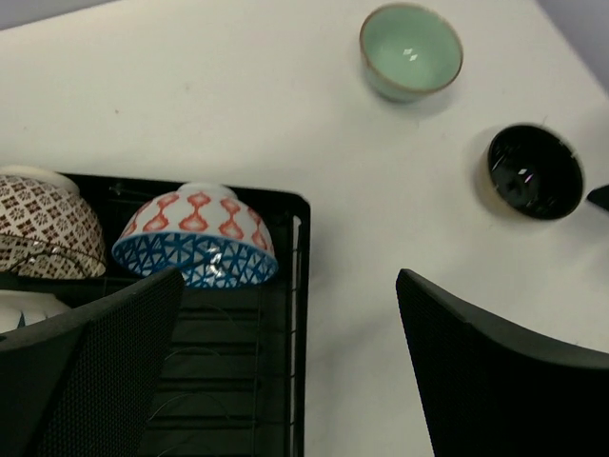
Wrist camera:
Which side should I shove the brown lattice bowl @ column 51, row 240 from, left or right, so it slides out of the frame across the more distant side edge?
left
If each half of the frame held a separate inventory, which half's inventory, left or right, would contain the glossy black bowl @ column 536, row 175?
right
